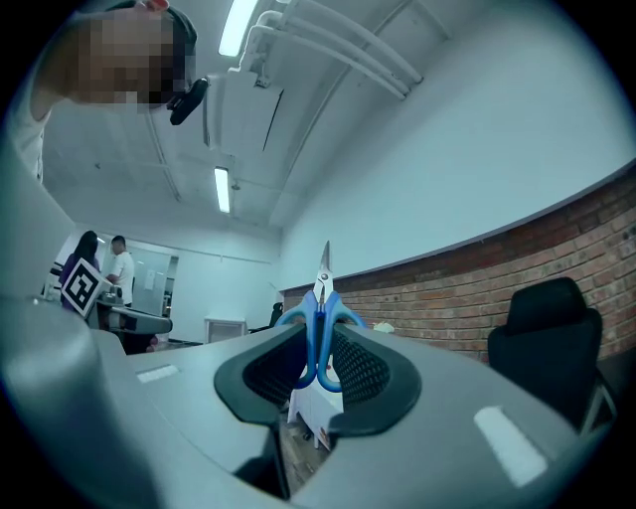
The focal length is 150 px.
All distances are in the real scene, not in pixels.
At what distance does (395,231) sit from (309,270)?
134.1 centimetres

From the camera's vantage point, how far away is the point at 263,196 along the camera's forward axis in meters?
2.900

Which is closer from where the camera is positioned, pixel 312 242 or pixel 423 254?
pixel 423 254

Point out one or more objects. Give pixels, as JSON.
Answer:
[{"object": "scissors", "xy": [320, 318]}]

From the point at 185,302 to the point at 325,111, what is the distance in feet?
13.824

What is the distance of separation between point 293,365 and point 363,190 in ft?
4.582

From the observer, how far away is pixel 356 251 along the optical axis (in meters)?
1.241

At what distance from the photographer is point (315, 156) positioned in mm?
1960

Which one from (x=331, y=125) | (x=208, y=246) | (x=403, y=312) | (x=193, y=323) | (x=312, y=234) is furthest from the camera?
(x=208, y=246)

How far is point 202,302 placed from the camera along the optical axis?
272.1cm

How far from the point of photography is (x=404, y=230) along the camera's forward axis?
847mm

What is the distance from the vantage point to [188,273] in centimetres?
271.3

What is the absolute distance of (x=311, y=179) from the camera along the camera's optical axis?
2397 millimetres

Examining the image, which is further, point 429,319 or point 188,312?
point 188,312

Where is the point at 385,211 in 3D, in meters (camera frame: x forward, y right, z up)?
(1.010, 0.483, 0.286)

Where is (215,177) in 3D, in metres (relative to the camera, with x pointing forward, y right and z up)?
(1.916, -1.601, 1.138)

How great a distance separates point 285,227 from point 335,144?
7.942 ft

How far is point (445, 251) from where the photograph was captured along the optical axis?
25.92 inches
